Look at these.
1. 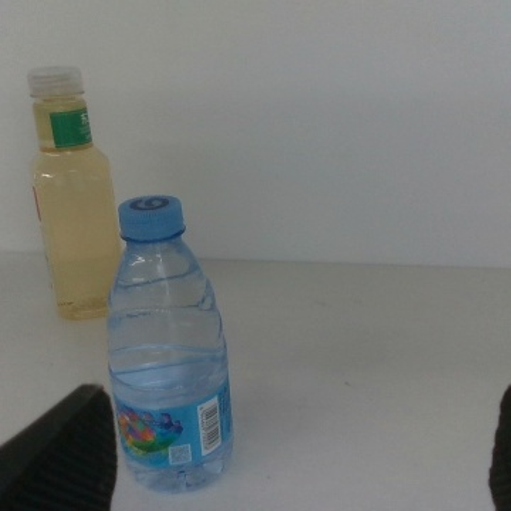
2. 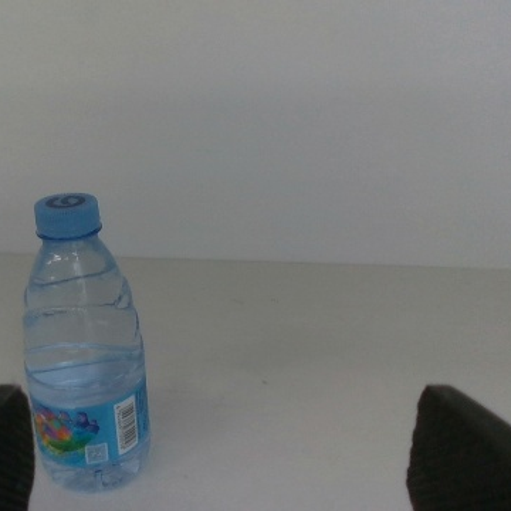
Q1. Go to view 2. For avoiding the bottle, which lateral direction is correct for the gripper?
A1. right

